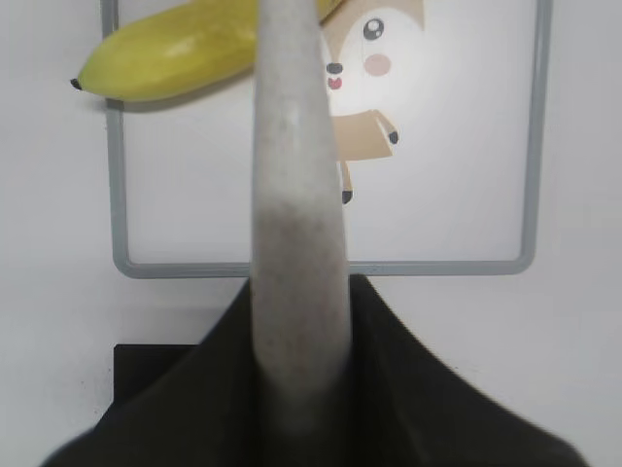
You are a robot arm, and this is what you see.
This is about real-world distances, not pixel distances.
Euclidean the spot at pixel (340, 149)–the spot at pixel (308, 444): 0.175 m
the spot at pixel (308, 444) distance to camera: 0.084 m
closer to viewer the spot at pixel (396, 392) vs the spot at pixel (232, 276): the spot at pixel (396, 392)
camera range to the spot at pixel (46, 261): 0.252 m
the spot at pixel (555, 120) depth estimate: 0.245 m
Euclidean the spot at pixel (396, 392)–the spot at pixel (232, 276): 0.193 m
depth at the spot at pixel (340, 149): 0.242 m
